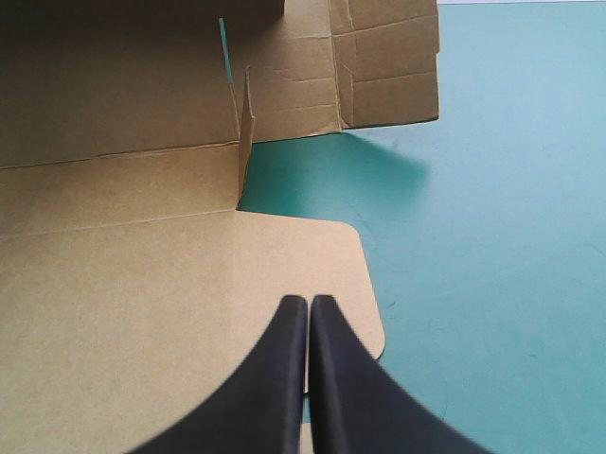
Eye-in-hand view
farther target (the spot at pixel [519, 391], the spot at pixel [273, 177]): The spot at pixel [273, 177]
measured depth of the spot at pixel [190, 366]: 0.288m
the spot at pixel [206, 369] z distance from camera: 0.286m
closer one (the spot at pixel [218, 201], the spot at pixel [183, 413]): The spot at pixel [183, 413]
viewer distance to the spot at pixel [500, 14]: 0.641m
